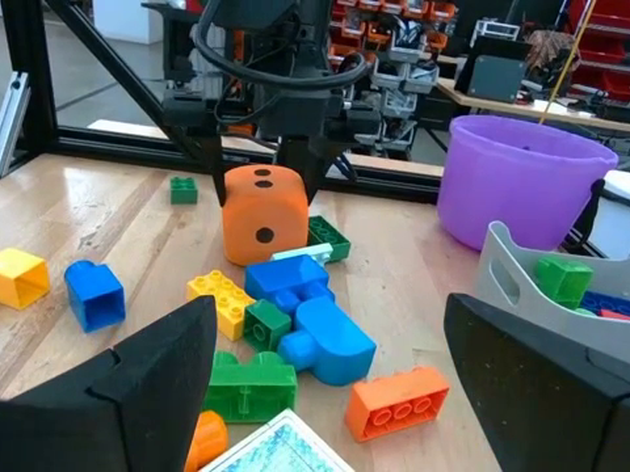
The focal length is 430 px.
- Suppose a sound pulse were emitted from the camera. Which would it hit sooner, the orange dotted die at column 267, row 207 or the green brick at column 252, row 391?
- The green brick.
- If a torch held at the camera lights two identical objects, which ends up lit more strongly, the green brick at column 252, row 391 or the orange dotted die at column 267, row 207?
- The green brick.
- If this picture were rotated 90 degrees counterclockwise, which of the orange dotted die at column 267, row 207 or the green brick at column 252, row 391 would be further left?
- The orange dotted die.
